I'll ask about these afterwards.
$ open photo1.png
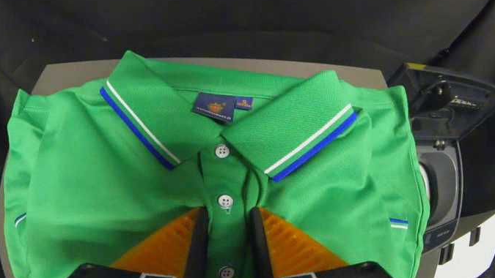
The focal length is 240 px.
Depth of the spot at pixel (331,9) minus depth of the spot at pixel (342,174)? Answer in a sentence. From the camera, the spot at pixel (331,9) is more distant than the spot at pixel (342,174) by 396mm.
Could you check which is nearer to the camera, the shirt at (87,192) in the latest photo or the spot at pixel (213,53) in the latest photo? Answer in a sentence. The nearer to the camera, of the shirt at (87,192) in the latest photo and the spot at pixel (213,53) in the latest photo, is the shirt at (87,192) in the latest photo.
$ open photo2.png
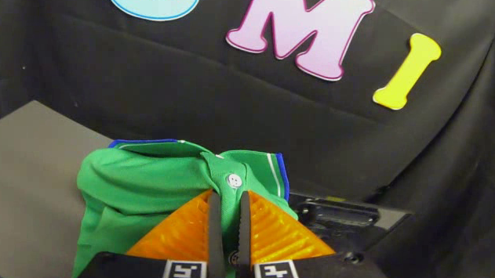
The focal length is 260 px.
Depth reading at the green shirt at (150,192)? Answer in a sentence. The image puts the green shirt at (150,192) at a depth of 135mm.
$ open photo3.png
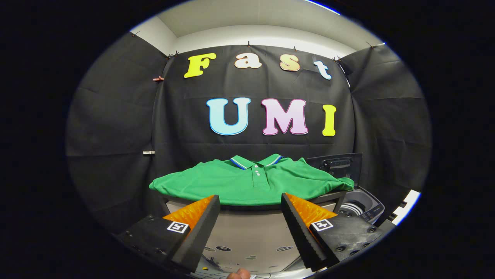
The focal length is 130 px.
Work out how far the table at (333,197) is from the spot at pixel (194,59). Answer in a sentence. The direct distance between the table at (333,197) and the spot at pixel (194,59) works out to 1381mm.
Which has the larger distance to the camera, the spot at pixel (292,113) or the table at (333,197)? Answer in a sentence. For the spot at pixel (292,113) versus the table at (333,197), the deeper object is the spot at pixel (292,113).
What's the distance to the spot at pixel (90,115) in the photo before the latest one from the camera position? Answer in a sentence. The distance from the camera to the spot at pixel (90,115) in the photo before the latest one comes out to 795mm.
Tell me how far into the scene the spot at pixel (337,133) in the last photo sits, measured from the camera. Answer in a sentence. Relative to the camera, the spot at pixel (337,133) in the last photo sits at a depth of 934mm.
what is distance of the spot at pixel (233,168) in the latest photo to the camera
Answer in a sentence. The spot at pixel (233,168) in the latest photo is at a depth of 378mm.
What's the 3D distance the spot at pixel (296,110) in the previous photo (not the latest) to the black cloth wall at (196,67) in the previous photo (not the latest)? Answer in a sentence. The vector from the spot at pixel (296,110) in the previous photo (not the latest) to the black cloth wall at (196,67) in the previous photo (not the latest) has a length of 332mm.
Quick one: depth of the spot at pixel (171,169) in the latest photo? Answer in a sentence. The spot at pixel (171,169) in the latest photo appears at a camera distance of 869mm.
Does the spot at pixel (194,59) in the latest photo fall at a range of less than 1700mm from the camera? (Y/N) Y.
